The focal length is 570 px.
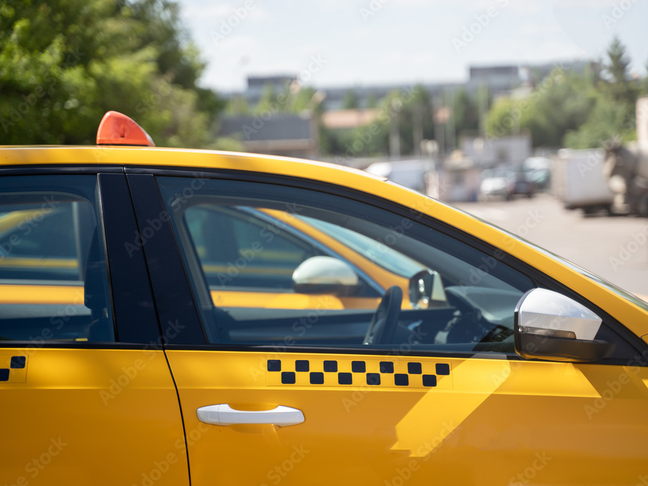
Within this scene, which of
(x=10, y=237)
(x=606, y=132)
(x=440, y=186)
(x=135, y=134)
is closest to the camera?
(x=135, y=134)

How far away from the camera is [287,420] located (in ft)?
4.73

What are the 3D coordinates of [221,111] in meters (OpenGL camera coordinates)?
(-4.88, 6.27, -27.12)

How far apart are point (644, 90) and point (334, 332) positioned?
614cm

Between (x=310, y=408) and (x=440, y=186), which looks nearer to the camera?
(x=310, y=408)

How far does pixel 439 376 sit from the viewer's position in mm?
1521

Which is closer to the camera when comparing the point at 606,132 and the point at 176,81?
the point at 606,132

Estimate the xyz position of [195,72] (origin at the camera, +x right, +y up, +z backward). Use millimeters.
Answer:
(-5020, 6674, -22335)

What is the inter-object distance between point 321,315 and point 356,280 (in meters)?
0.86

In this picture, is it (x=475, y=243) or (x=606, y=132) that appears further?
(x=606, y=132)

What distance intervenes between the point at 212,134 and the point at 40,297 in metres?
25.4

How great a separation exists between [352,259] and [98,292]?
8.23 feet

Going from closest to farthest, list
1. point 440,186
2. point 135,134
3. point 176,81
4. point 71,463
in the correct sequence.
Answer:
point 71,463 → point 135,134 → point 176,81 → point 440,186

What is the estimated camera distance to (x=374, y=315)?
2.51 meters

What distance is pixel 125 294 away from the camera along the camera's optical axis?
5.13 ft

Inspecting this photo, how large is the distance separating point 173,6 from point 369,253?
18.3 metres

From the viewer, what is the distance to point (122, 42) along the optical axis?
9038mm

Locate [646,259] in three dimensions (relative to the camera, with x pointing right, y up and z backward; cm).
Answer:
(605, -31, -1068)

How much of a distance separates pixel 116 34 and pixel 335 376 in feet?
27.4

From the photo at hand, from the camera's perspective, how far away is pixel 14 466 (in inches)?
55.6

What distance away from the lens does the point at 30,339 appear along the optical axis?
61.1 inches

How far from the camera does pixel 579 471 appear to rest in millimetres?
1453

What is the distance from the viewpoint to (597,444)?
1468 millimetres
